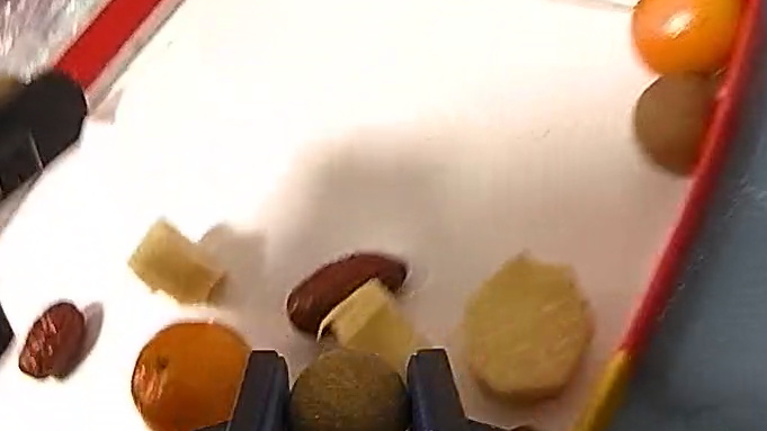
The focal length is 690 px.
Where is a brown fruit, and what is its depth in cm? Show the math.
Location: (331, 284)
Endpoints: (288, 317), (397, 258)
Size in the image = sqrt((397 - 288)^2 + (317 - 258)^2) = 124 px
Physical size: about 3.2 cm
Depth = focal length * physical size / size in the image = 690 * 3.2 / 124 = 17.8 cm
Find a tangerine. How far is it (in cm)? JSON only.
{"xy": [187, 369], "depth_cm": 16.4}
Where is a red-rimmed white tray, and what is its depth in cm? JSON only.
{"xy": [306, 84], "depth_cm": 24.8}
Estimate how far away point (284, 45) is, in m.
0.267
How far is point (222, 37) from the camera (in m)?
0.289
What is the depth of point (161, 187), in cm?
25.4
